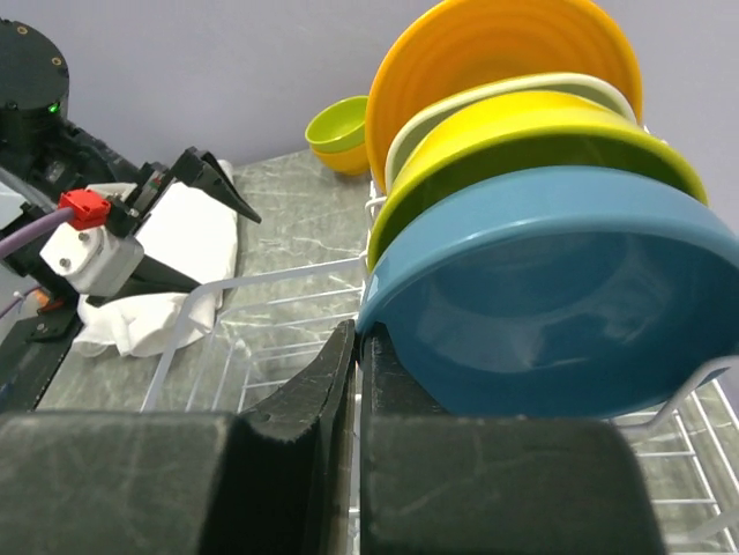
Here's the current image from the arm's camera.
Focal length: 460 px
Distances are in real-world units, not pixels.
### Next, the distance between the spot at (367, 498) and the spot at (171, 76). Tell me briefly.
roughly 86.6 centimeters

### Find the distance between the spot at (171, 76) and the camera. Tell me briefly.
It's 74.7 centimeters away.

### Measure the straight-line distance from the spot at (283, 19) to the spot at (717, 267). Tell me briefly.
About 71.4 centimeters, straight-line.

